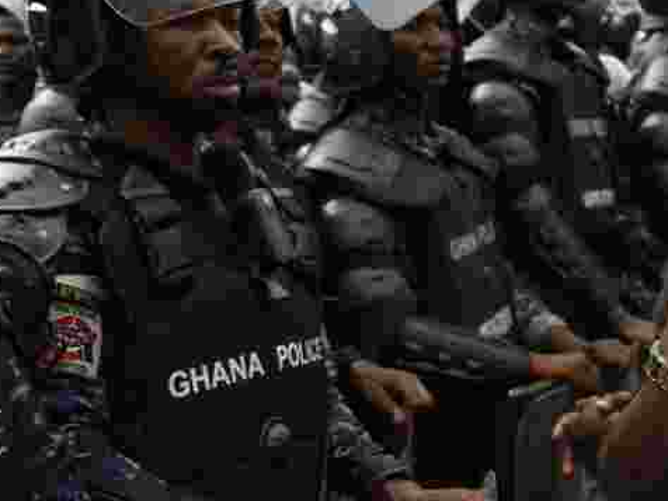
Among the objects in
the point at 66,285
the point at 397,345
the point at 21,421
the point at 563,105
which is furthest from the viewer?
the point at 563,105

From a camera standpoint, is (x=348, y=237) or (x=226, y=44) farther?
(x=348, y=237)

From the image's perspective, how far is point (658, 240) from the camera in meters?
6.30

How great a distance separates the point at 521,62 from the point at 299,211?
2.48 metres

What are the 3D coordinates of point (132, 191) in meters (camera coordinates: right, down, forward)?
(-0.41, -0.12, 2.69)

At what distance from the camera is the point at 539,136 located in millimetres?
5402

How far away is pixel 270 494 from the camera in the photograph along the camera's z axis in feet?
9.19

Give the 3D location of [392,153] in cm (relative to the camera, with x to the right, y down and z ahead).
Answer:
(19, -31, 427)

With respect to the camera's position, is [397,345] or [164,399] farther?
[397,345]

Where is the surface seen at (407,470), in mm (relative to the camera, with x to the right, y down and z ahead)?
(175, 521, 3179)

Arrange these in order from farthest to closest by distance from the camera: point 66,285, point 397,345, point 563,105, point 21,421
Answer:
point 563,105 → point 397,345 → point 66,285 → point 21,421

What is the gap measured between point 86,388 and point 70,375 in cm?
4

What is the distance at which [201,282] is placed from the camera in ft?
8.76

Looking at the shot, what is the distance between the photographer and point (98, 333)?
251cm

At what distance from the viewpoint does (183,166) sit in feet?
9.19

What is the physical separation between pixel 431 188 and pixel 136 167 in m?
1.65

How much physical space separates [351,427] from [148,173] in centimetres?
82

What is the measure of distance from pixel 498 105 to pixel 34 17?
2600mm

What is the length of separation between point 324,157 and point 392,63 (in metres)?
0.41

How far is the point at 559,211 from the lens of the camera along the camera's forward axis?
17.9 ft

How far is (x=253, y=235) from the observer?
284cm

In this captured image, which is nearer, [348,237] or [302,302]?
[302,302]

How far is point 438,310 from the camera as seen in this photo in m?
4.26
